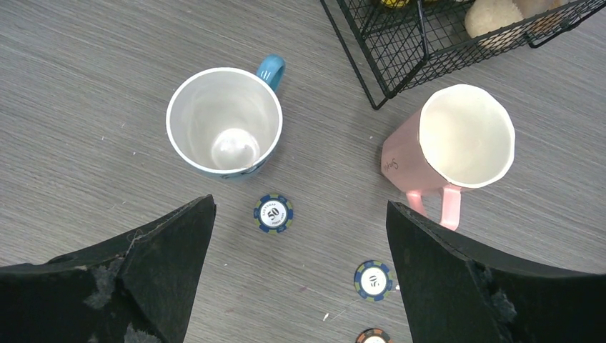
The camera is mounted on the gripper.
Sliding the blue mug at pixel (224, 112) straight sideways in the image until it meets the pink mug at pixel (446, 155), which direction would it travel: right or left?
right
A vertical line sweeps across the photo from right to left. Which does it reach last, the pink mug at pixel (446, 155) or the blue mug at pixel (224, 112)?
the blue mug
